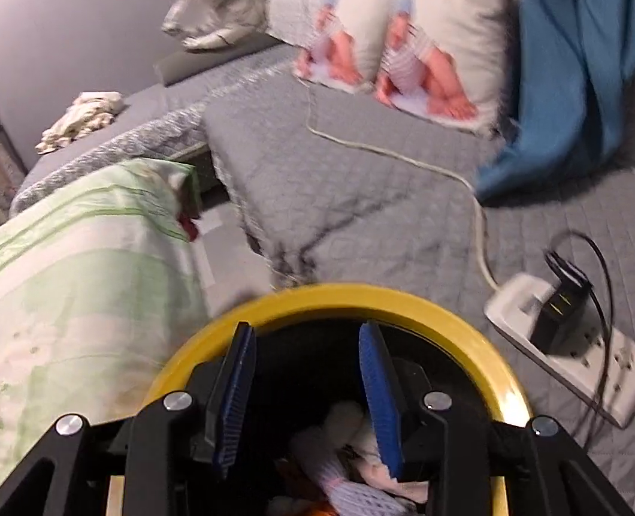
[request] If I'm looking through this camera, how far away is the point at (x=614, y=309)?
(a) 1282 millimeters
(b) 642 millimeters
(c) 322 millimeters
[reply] c
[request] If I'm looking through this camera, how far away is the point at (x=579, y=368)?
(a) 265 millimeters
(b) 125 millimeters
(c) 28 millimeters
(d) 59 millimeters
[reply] a
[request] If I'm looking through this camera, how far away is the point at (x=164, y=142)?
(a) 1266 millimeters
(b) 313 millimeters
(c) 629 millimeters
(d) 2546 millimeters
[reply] a
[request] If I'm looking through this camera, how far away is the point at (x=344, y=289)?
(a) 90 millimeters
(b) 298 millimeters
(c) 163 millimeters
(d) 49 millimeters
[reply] b
